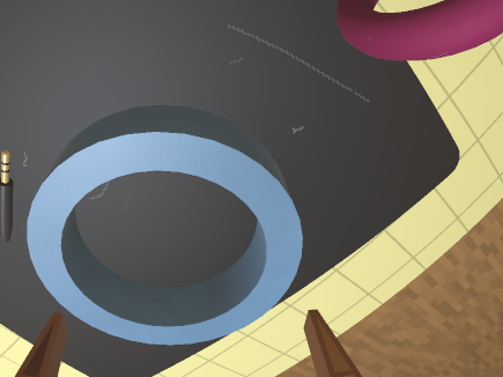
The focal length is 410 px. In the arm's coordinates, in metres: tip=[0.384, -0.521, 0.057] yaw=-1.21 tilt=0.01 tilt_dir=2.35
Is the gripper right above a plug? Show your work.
Plug: at (5, 199)
Going straight down, the gripper lands at: (185, 212)
Error right in the picture ≈ -0.074 m
Error up in the picture ≈ 0.009 m
Picture right, in the arm's axes = (cos(yaw), sin(yaw)) = (cos(-1.21), sin(-1.21)) = (0.353, -0.936)
Picture up, in the arm's axes = (-sin(yaw), cos(yaw)) = (0.936, 0.353)
Move = error right × picture right + error up × picture up = -0.074 × (0.353, -0.936) + 0.009 × (0.936, 0.353) = (-0.018, 0.072) m
Goal = tip + move = (0.384, -0.521) + (-0.018, 0.072) = (0.366, -0.449) m
Distance to move = √((-0.018)² + 0.072²) = 0.074 m
Lined up (within 0.02 m)? 0.074 ≥ 0.02, so no
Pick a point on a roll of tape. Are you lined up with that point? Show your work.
Roll of tape: at (177, 150)
Going straight down, the gripper lands at: (185, 212)
Error right in the picture ≈ -0.002 m
Error up in the picture ≈ 0.039 m
Picture right, in the arm's axes = (cos(yaw), sin(yaw)) = (cos(-1.21), sin(-1.21)) = (0.353, -0.936)
Picture up, in the arm's axes = (-sin(yaw), cos(yaw)) = (0.936, 0.353)
Move = error right × picture right + error up × picture up = -0.002 × (0.353, -0.936) + 0.039 × (0.936, 0.353) = (0.036, 0.016) m
Goal = tip + move = (0.384, -0.521) + (0.036, 0.016) = (0.420, -0.505) m
Distance to move = √(0.036² + 0.016²) = 0.039 m
Lined up (within 0.02 m)? 0.039 ≥ 0.02, so no
